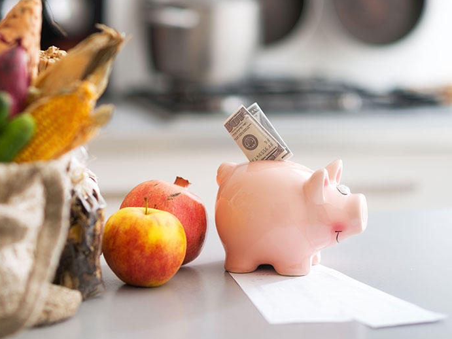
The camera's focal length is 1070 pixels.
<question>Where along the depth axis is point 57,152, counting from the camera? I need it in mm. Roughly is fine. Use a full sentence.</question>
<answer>The picture puts point 57,152 at a depth of 867 mm.</answer>
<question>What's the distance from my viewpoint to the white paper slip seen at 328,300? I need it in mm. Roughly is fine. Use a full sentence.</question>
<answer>The range from the camera to the white paper slip seen at 328,300 is 952 mm.</answer>
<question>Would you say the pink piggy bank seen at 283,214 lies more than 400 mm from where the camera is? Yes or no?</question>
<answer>Yes</answer>
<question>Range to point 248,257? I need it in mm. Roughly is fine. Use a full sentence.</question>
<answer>The depth of point 248,257 is 1025 mm.</answer>
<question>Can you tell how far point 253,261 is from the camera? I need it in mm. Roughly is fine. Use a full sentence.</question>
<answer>By my estimate, point 253,261 is 1027 mm from the camera.</answer>
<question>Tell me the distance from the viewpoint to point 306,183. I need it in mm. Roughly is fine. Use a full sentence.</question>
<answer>Along the camera's viewing axis, point 306,183 is 997 mm out.</answer>
